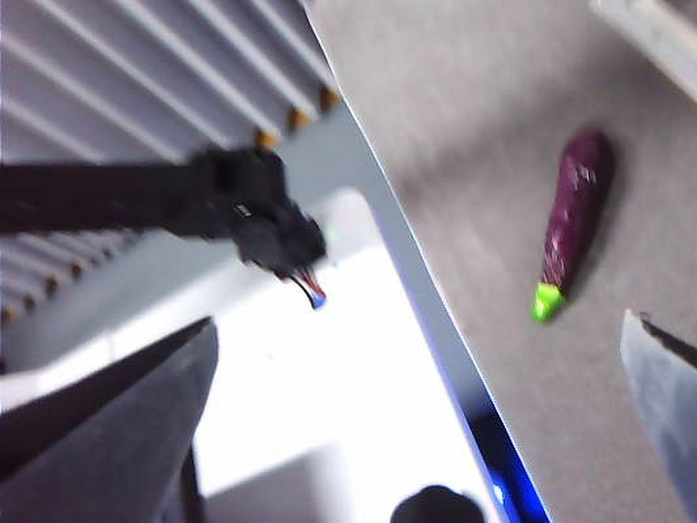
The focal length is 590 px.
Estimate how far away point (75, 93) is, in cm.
145.6
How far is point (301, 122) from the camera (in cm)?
186.5
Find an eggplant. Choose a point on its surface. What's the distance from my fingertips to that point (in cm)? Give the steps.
Where the fingertips would meet: at (433, 359), depth ~ 12.3 cm
Eggplant: at (572, 219), depth ~ 46.8 cm
Ahead = object depth - fingertip depth = 46.8 - 12.3 = 34.5 cm
Right of the fingertips ~ 11.3 cm
Down from the fingertips ~ -2.9 cm
Straight-line distance = sqrt(ahead**2 + right**2 + down**2) = sqrt(34.5**2 + 11.3**2 + (-2.9)**2) = 36.4 cm
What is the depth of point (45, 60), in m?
1.361
